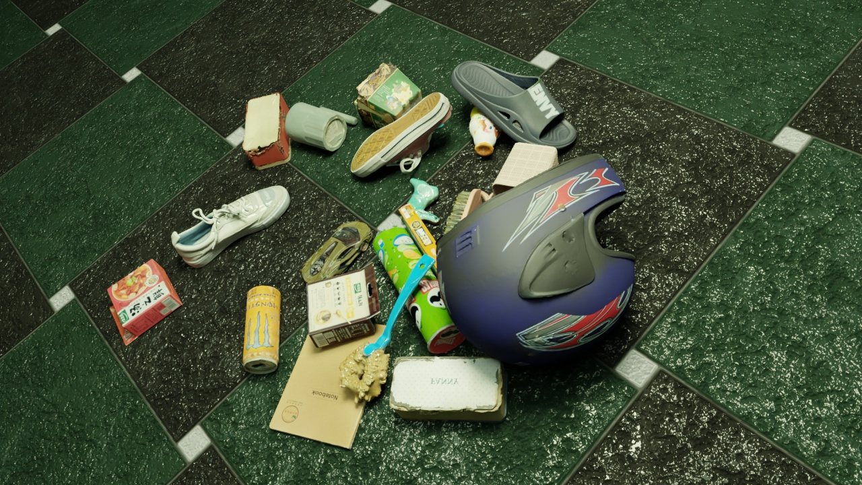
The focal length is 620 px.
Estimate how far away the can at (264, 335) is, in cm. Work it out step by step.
Edge pixels: (264, 285), (259, 374)
Real span parallel to the image plane ≈ 15.3 cm
Apparent span = √((264 − 259)² + (374 − 285)²) = 89 px
Depth = focal length × real span ÷ apparent span = 620 × 15.3 ÷ 89 = 106.6 cm
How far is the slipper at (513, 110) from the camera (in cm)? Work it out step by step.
Edge pixels: (469, 60), (568, 146)
Real span parallel to the image plane ≈ 24.3 cm
Apparent span = √((568 − 469)² + (146 − 60)²) = 131 px
Depth = focal length × real span ÷ apparent span = 620 × 24.3 ÷ 131 = 115.0 cm
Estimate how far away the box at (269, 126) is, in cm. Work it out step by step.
Edge pixels: (264, 96), (267, 168)
Real span parallel to the image plane ≈ 15.7 cm
Apparent span = √((267 − 264)² + (168 − 96)²) = 72 px
Depth = focal length × real span ÷ apparent span = 620 × 15.7 ÷ 72 = 135.2 cm
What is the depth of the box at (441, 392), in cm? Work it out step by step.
Edge pixels: (390, 386), (506, 389)
Real span parallel to the image plane ≈ 17.2 cm
Apparent span = √((506 − 390)² + (389 − 386)²) = 116 px
Depth = focal length × real span ÷ apparent span = 620 × 17.2 ÷ 116 = 91.9 cm
